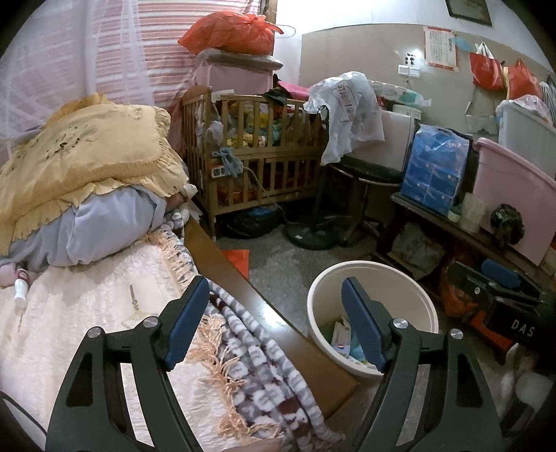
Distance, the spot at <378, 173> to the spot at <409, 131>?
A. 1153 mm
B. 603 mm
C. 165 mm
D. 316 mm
D.
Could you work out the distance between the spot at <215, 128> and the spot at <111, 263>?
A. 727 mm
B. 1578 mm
A.
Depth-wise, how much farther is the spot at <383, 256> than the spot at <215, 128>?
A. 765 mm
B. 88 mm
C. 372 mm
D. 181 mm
D.
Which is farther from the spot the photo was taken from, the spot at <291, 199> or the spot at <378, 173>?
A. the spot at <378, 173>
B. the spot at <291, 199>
B.
